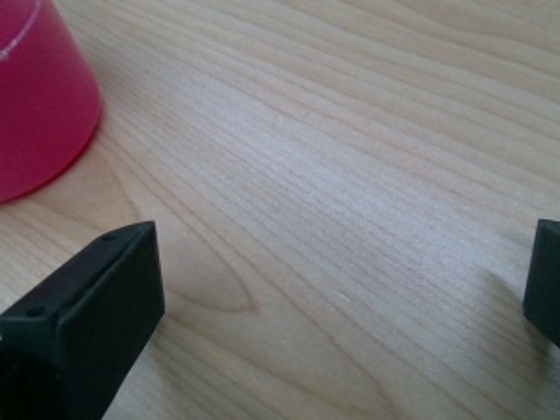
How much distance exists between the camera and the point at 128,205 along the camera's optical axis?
117 mm

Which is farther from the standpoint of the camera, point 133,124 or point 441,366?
point 133,124

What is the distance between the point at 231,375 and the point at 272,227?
38mm

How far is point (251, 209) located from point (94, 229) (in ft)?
0.142

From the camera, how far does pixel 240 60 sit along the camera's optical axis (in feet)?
0.464

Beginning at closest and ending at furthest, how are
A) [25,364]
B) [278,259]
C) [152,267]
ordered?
[25,364], [152,267], [278,259]

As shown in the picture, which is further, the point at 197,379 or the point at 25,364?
the point at 197,379

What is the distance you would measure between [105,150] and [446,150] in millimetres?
103

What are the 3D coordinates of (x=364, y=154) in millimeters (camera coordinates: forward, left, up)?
(119, -25, 16)

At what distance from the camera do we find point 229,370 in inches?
3.69

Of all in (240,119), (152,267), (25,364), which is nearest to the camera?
(25,364)

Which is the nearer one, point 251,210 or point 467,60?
point 251,210

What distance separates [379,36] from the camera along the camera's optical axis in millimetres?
142

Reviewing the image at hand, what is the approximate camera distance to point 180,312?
10.1 centimetres

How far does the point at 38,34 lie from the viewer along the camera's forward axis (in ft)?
0.331

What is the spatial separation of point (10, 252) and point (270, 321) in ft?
0.240

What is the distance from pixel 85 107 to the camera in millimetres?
123

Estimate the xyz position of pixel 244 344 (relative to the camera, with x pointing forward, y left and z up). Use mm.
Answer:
(96, 8, -31)

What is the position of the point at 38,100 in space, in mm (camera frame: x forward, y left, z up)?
(106, 61, 28)

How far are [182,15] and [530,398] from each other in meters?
0.162

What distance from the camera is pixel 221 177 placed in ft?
0.390

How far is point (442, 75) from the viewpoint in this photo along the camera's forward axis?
0.131 meters

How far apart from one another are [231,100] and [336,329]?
0.260 feet
